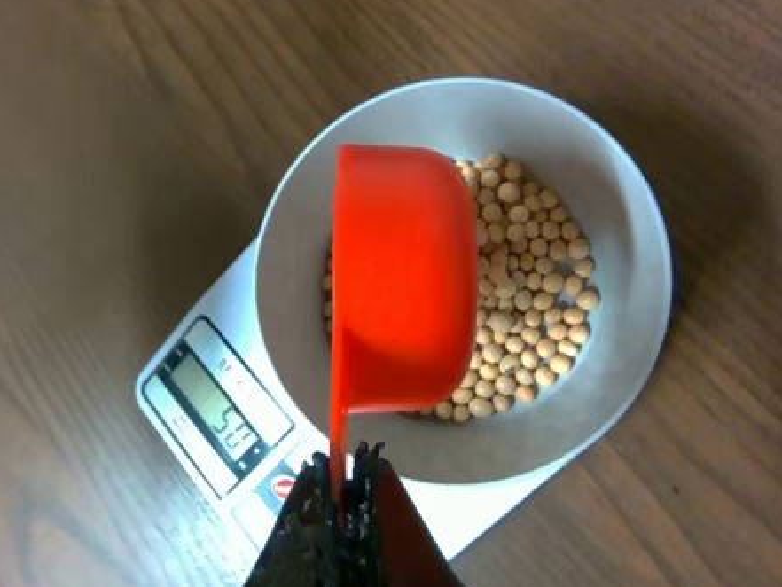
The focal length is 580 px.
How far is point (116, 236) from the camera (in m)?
0.31
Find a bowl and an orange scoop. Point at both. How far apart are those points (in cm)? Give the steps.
Bowl: at (467, 117), depth ≈ 18.0 cm
Orange scoop: at (403, 238), depth ≈ 10.1 cm
Offset across the image ≈ 5.6 cm
Depth offset = 18.0 − 10.1 = 7.9 cm
Total distance = √(offset across the image² + depth offset²) = √(5.6² + 7.9²) = 9.7 cm
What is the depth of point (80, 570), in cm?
30.5
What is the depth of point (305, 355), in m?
0.20
